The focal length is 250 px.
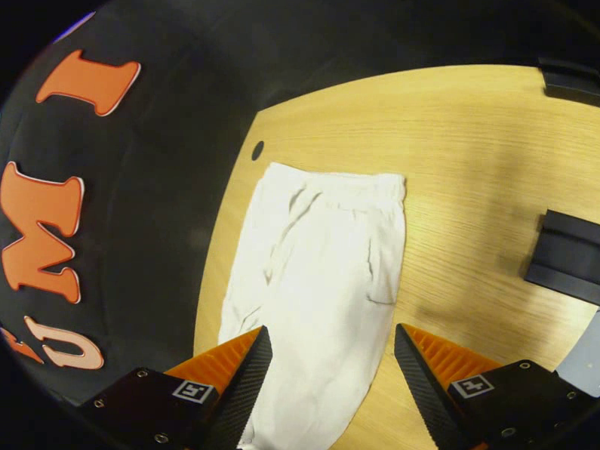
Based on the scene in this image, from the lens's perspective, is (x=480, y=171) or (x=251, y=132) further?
(x=251, y=132)

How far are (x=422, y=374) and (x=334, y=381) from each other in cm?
18.9

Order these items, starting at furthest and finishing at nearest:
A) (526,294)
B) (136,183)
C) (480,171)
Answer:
1. (136,183)
2. (480,171)
3. (526,294)

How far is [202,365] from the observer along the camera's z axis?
0.304 ft

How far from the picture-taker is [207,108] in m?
0.58

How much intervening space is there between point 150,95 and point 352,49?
1.927 feet

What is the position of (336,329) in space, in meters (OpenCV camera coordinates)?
(0.037, 0.129, 0.238)

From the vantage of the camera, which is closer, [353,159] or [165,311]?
[353,159]

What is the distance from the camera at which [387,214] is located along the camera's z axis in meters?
0.23

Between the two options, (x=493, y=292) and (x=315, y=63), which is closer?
(x=493, y=292)

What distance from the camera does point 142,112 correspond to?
1.543 feet

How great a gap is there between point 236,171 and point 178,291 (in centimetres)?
46.5

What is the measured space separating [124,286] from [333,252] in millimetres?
671

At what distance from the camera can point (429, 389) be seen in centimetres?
6.7

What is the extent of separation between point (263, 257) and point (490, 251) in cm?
31.5

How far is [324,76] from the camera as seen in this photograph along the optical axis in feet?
1.96

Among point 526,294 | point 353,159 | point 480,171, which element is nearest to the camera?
point 526,294

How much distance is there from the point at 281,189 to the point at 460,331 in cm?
33.8

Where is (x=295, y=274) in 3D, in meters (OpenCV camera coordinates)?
(-0.006, 0.071, 0.301)

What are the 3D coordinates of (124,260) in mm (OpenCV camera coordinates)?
(-513, 114, 555)

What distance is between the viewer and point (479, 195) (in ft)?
0.53

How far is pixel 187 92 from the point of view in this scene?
520mm

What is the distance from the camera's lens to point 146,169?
1.767 ft
